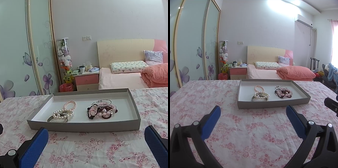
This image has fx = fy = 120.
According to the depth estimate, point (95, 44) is 2.2 m from the camera.
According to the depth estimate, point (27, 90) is 1.4 m from the camera.
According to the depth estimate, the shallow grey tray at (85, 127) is 0.3 m from the camera.
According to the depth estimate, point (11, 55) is 1.2 m from the camera.
